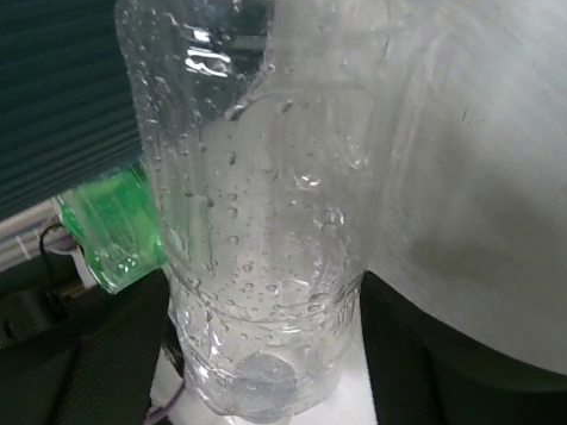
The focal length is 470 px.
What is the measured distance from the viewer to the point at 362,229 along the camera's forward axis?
0.138 m

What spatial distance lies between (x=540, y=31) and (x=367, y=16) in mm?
34

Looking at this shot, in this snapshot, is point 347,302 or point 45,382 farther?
point 347,302

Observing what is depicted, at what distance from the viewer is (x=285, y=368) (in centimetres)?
15.5

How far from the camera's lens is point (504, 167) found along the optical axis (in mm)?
105

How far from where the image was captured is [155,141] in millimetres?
112

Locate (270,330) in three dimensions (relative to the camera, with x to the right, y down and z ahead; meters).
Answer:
(-0.004, 0.036, 0.142)

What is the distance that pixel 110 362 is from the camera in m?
0.098

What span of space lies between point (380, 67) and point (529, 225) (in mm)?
50

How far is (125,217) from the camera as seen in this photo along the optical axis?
0.976 feet

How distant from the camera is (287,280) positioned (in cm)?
13.0

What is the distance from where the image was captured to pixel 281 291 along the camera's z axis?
0.132m

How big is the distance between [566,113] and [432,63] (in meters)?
0.032

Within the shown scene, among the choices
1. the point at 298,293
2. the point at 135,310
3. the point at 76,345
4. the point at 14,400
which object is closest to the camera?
the point at 14,400

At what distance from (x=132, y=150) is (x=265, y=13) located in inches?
3.68

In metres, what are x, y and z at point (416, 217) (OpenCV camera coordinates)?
(0.038, 0.001, 0.133)

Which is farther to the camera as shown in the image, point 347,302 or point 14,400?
point 347,302
